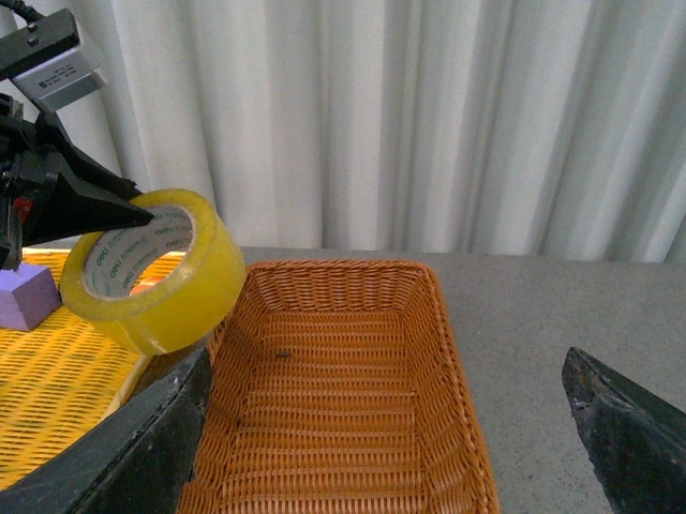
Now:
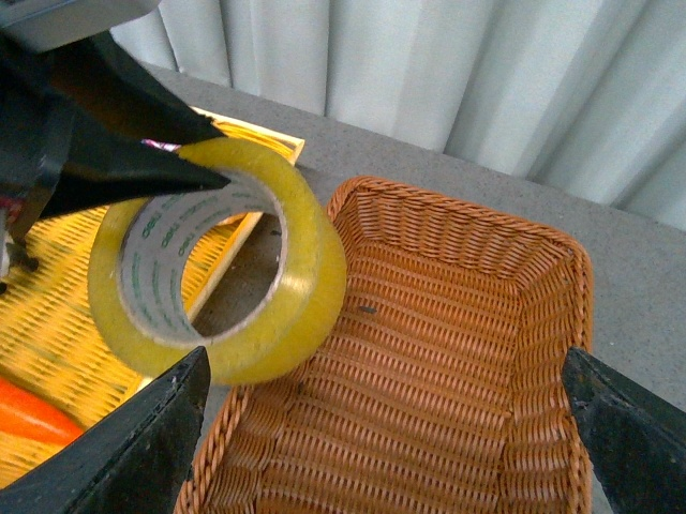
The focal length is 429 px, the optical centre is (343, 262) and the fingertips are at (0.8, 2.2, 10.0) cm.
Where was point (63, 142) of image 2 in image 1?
[58, 165]
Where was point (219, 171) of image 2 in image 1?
[145, 209]
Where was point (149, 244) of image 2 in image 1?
[102, 270]
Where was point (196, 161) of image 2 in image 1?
[130, 202]
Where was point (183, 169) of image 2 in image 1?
[124, 203]
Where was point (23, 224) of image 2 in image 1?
[27, 224]
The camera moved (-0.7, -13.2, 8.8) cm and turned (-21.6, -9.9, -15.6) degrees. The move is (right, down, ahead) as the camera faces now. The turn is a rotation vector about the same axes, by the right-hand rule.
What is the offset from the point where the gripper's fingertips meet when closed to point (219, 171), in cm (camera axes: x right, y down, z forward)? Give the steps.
In image 1: (145, 209)
Lens distortion: small
Corrected for the turn = (145, 209) rotated by (21.6, 9.9, 15.6) degrees = (253, -10)
Shift in y = -10 - 171 = -181 px
Pixels from centre = -10 - 262 = -272 px
Depth = (focal length * move down - pixels from centre * move ahead) / shift = (429 * (-13.2) - (-272) * 8.8) / (-181) = (-5662.8 - (-2393.6)) / (-181) = -3269.2 / (-181) = 18.1 cm
Right of the camera = (x - centre x) * depth / focal length = (219 - 343) * 18.1 / 429 = -5.2 cm
Down from the camera = (y - centre y) * depth / focal length = (171 - 262) * 18.1 / 429 = -3.8 cm
Offset = (right, down, depth) - fingertips = (-5.2, -3.8, 18.1) - (0.8, 2.2, 10.0) = (-6.0, -6.0, 8.1) cm
Between the fingers? no
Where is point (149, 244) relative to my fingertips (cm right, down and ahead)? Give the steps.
In image 1: (102, 270)
Lens distortion: small
Corrected for the turn = (102, 270) rotated by (21.6, 9.9, 15.6) degrees = (203, 51)
Shift in y = 51 - 244 = -193 px
Pixels from centre = 51 - 262 = -211 px
Depth = (focal length * move down - pixels from centre * move ahead) / shift = (429 * (-13.2) - (-211) * 8.8) / (-193) = (-5662.8 - (-1856.8)) / (-193) = -3806 / (-193) = 19.7 cm
Right of the camera = (x - centre x) * depth / focal length = (149 - 343) * 19.7 / 429 = -8.9 cm
Down from the camera = (y - centre y) * depth / focal length = (244 - 262) * 19.7 / 429 = -0.8 cm
Offset = (right, down, depth) - fingertips = (-8.9, -0.8, 19.7) - (0.8, 2.2, 10.0) = (-9.7, -3.0, 9.7) cm
Between the fingers? no
